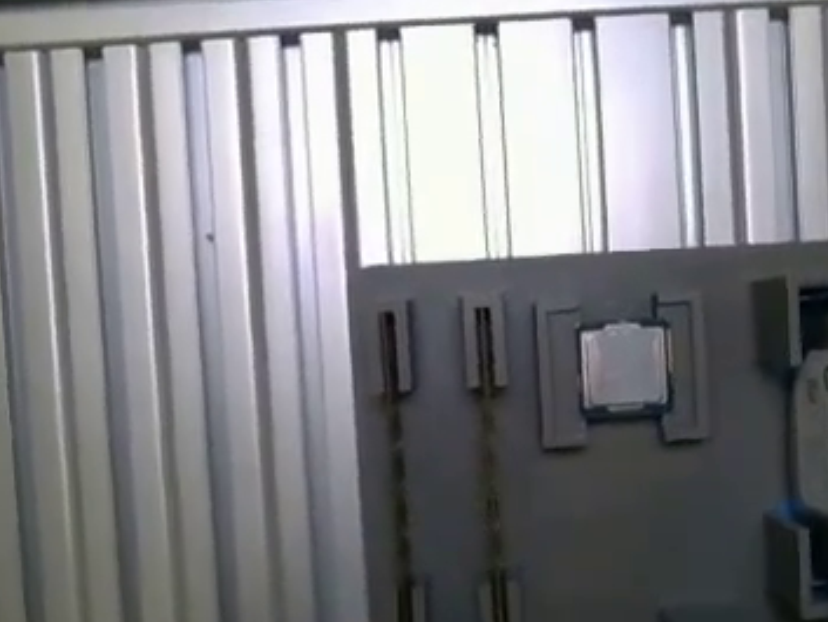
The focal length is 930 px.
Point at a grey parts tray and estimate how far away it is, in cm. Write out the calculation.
Location: (573, 433)
Endpoints: (364, 514), (784, 499)
Apparent size = √((784 − 364)² + (514 − 499)²) = 420 px
Actual size ≈ 16.7 cm
Depth = focal length × actual size ÷ apparent size = 930 × 16.7 ÷ 420 = 37.0 cm
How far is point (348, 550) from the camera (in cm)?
37.5
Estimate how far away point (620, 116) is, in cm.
37.1
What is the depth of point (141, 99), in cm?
37.2
